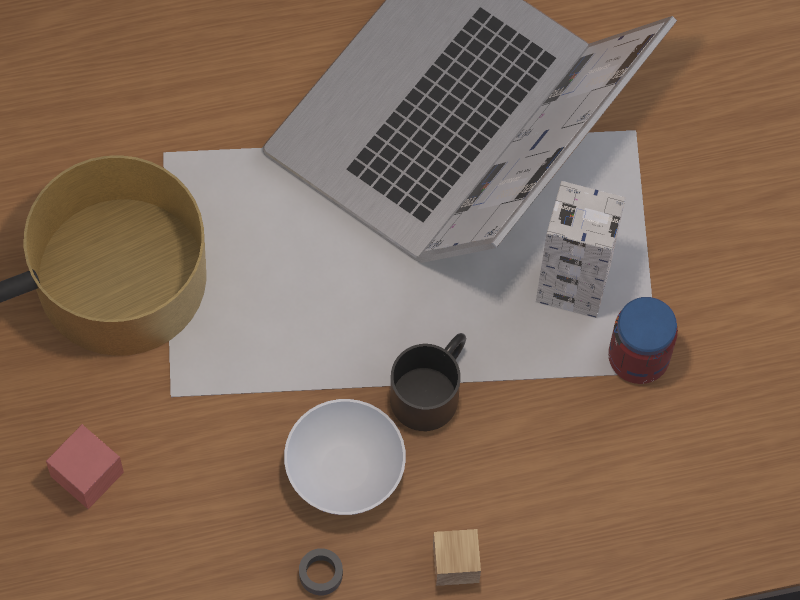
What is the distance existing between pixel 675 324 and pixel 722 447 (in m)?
0.16

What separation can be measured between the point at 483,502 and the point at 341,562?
0.576 ft

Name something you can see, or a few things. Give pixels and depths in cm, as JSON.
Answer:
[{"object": "laptop", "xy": [453, 118], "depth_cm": 337.1}]

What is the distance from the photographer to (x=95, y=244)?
10.881 feet

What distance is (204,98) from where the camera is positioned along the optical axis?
339.2 centimetres

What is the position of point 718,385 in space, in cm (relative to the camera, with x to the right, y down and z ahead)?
(36.1, 9.7, 327.2)

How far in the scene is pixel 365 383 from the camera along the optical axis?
10.710ft

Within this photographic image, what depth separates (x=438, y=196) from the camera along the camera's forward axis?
131.33 inches

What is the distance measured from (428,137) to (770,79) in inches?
16.28

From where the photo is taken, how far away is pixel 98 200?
3.33 m

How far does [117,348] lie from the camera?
3.25 metres

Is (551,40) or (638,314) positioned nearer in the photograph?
(638,314)

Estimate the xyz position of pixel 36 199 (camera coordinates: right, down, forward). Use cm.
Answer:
(-40.4, -11.2, 321.5)

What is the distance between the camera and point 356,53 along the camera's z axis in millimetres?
3401

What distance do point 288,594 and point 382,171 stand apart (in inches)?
20.17

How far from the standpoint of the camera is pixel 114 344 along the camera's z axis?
3235mm

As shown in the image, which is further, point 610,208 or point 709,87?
point 709,87

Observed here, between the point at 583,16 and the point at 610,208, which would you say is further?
the point at 583,16
